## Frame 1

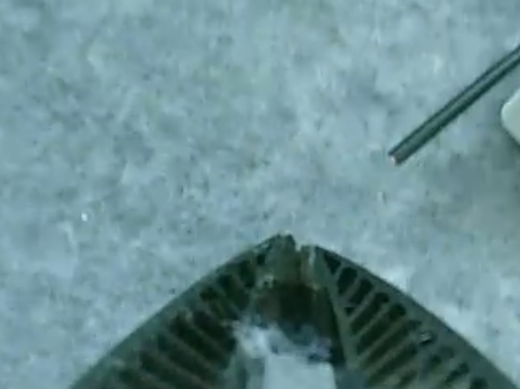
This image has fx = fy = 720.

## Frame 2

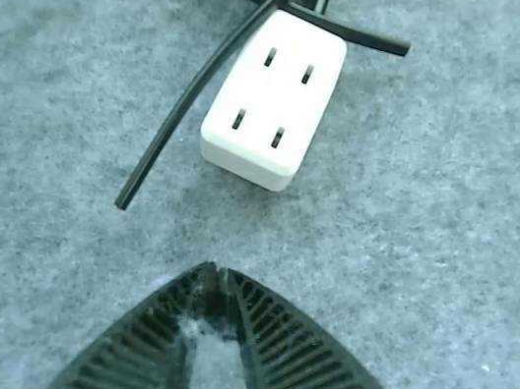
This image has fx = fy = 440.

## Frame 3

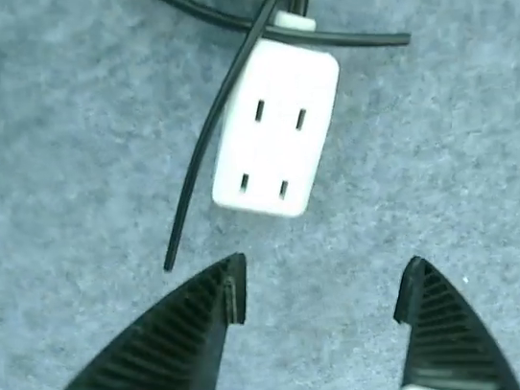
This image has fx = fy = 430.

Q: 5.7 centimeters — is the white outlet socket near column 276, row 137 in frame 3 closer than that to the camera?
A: No
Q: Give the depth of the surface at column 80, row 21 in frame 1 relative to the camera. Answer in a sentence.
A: The surface at column 80, row 21 in frame 1 sits 16.3 centimeters from the camera.
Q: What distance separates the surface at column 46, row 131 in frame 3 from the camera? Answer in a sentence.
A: Seen from the camera, the surface at column 46, row 131 in frame 3 lies at a depth of 15.2 centimeters.
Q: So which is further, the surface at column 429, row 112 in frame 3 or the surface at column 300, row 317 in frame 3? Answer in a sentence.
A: Looking at the surface at column 429, row 112 in frame 3 and the surface at column 300, row 317 in frame 3, the one further back is the surface at column 300, row 317 in frame 3.
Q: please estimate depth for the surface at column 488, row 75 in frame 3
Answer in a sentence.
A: Seen from the camera, the surface at column 488, row 75 in frame 3 lies at a depth of 13.5 centimeters.
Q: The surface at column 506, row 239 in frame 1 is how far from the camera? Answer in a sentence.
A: The scene depth at the surface at column 506, row 239 in frame 1 is 15.4 centimeters.
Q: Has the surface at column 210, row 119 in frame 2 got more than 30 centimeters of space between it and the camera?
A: No
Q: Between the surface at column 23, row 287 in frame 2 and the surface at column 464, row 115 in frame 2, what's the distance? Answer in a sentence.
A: The straight-line distance between the surface at column 23, row 287 in frame 2 and the surface at column 464, row 115 in frame 2 is 15.5 centimeters.
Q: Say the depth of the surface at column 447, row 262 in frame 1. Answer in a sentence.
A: The distance from the camera to the surface at column 447, row 262 in frame 1 is 15.4 centimeters.
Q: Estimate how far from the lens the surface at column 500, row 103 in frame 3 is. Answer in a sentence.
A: The distance between the lens and the surface at column 500, row 103 in frame 3 is 13.9 centimeters.
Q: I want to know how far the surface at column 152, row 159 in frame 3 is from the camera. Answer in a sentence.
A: Measured from the camera, the surface at column 152, row 159 in frame 3 is 15.5 centimeters away.
